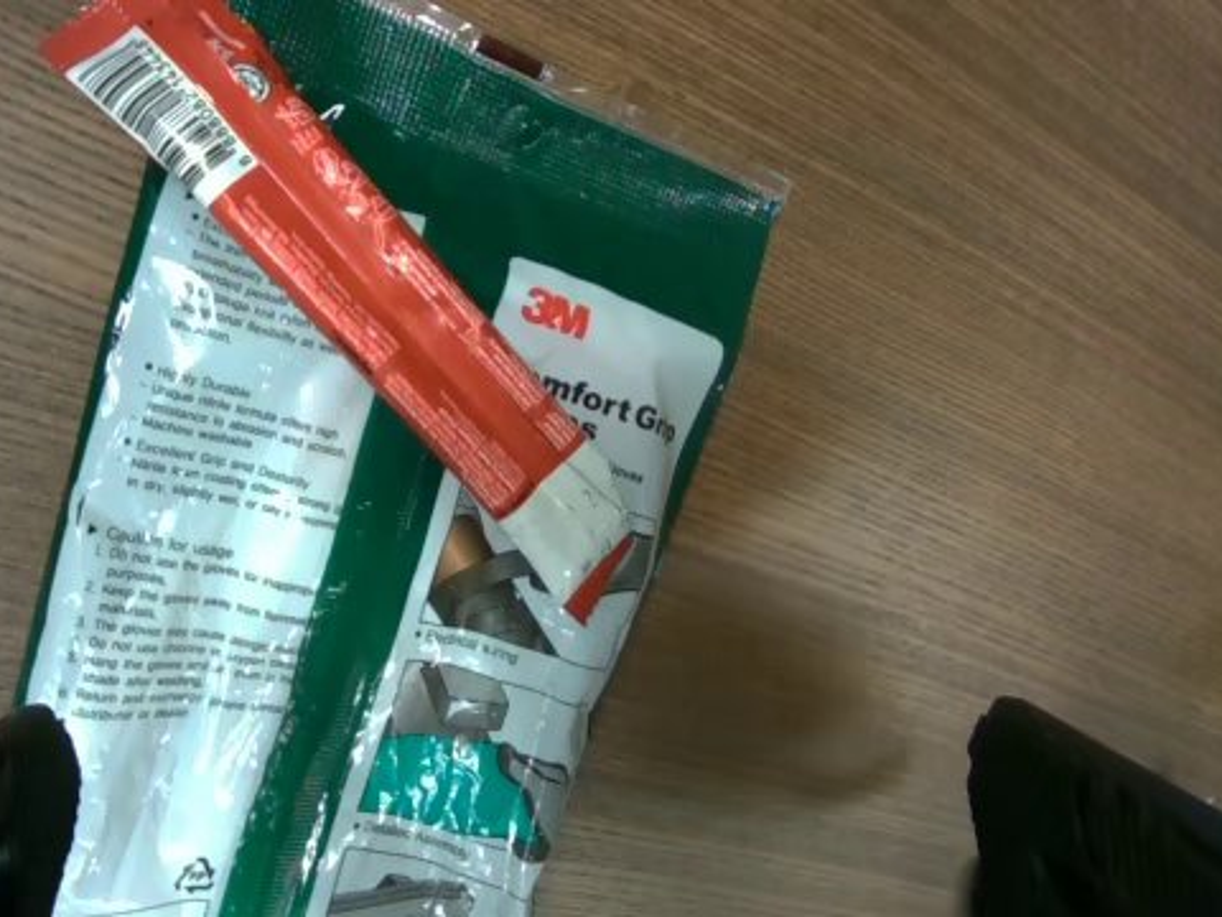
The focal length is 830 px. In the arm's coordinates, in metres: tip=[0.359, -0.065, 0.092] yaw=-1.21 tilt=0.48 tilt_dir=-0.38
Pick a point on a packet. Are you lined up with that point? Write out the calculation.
Packet: pixel (316, 671)
Spot straight below the gripper: (396, 570)
Offset right in the picture ≈ -0.018 m
Offset up in the picture ≈ -0.021 m
Picture right, in the arm's axes = (cos(yaw), sin(yaw)) = (cos(-1.21), sin(-1.21)) = (0.353, -0.936)
Picture up, in the arm's axes = (-sin(yaw), cos(yaw)) = (0.936, 0.353)
Move = offset right × picture right + offset up × picture up = -0.018 × (0.353, -0.936) + (-0.021) × (0.936, 0.353) = (-0.026, 0.009) m
New position = tip + move = (0.359, -0.065) + (-0.026, 0.009) = (0.333, -0.056) m
Distance to move = √((-0.026)² + 0.009²) = 0.028 m
Lined up (within 0.02 m)? 0.028 ≥ 0.02, so no
